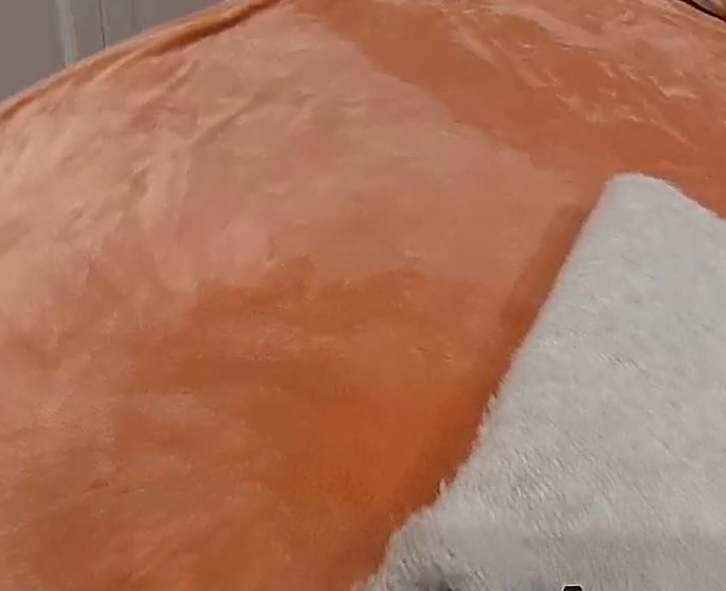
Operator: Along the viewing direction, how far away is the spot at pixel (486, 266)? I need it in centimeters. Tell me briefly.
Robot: Roughly 21.3 centimetres.
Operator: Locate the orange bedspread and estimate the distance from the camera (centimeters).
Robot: (83, 376), 17.2 centimetres
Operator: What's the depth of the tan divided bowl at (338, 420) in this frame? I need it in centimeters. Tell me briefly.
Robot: I don't see the tan divided bowl anywhere in the frame.
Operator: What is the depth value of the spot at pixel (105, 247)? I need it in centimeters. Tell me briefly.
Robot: 21.6 centimetres or so.
